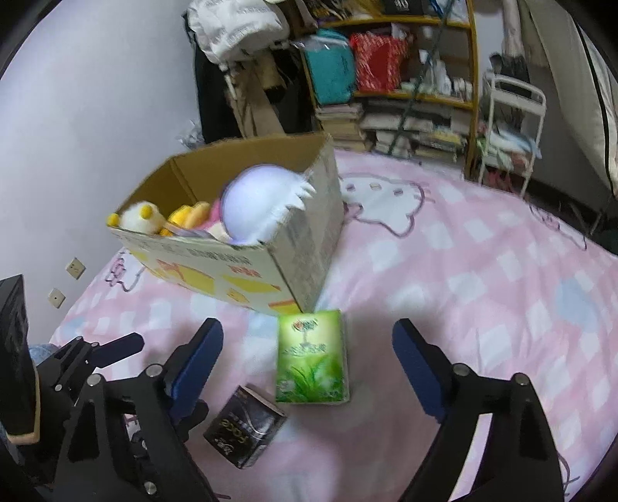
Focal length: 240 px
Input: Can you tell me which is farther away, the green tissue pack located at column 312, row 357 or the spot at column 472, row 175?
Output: spot at column 472, row 175
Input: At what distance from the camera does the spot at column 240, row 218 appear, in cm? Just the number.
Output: 15.2
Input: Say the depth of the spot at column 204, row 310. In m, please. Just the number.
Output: 0.245
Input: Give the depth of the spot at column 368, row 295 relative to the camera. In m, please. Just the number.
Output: 0.216
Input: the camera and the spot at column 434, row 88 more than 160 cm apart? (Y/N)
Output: N
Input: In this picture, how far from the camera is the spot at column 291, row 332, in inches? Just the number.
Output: 7.2
